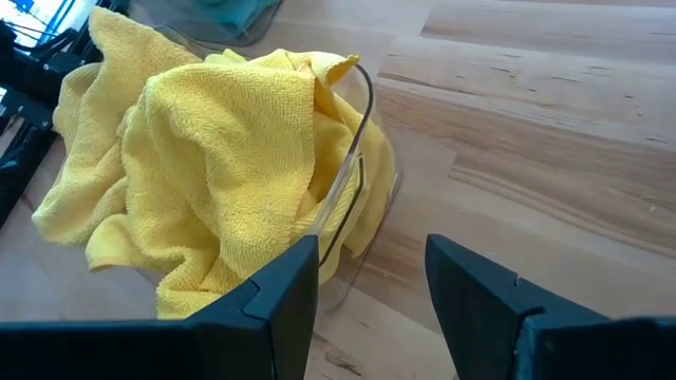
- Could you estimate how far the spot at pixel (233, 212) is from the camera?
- That's 18.3cm.
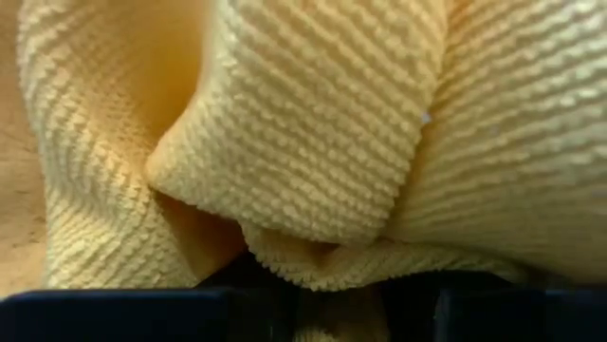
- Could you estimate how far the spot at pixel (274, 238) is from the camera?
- That's 6.7cm.
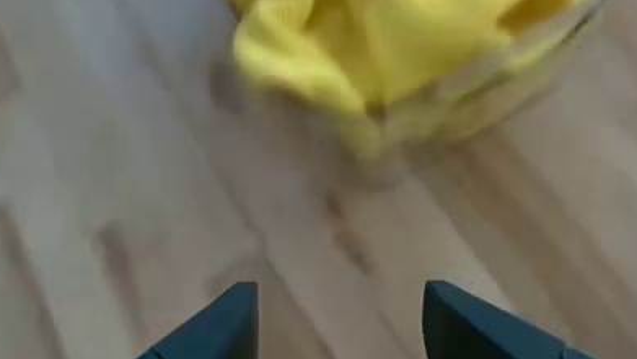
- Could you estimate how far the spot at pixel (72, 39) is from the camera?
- That's 36.9cm.
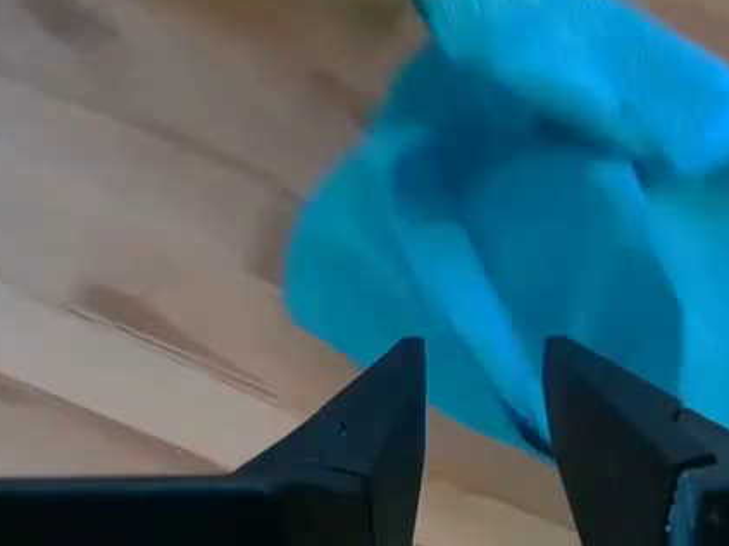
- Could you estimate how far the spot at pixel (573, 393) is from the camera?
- That's 8.4cm.
